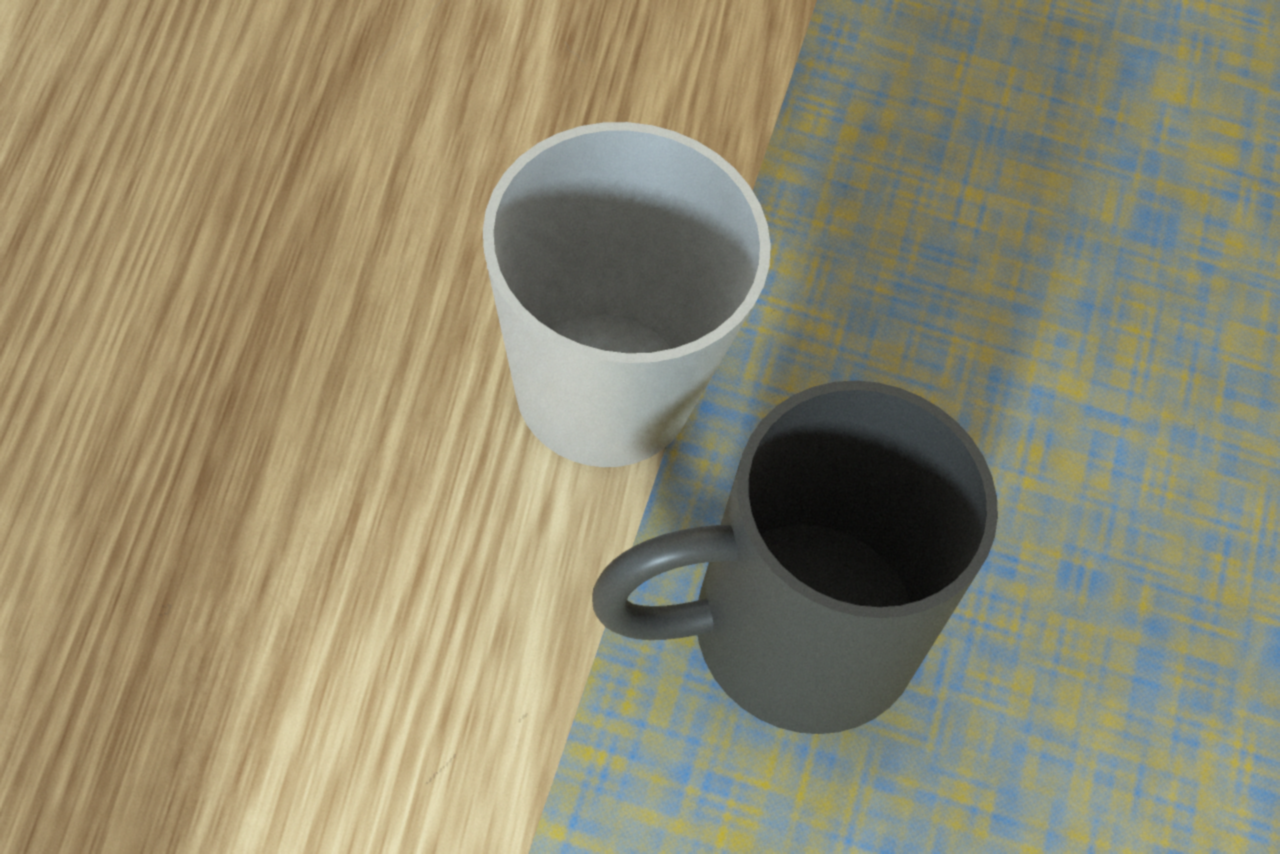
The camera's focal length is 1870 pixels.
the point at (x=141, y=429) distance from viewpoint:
23.1 inches
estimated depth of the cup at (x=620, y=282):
23.8 inches
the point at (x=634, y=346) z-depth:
24.1 inches
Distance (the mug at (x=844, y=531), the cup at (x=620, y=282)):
4.2 inches
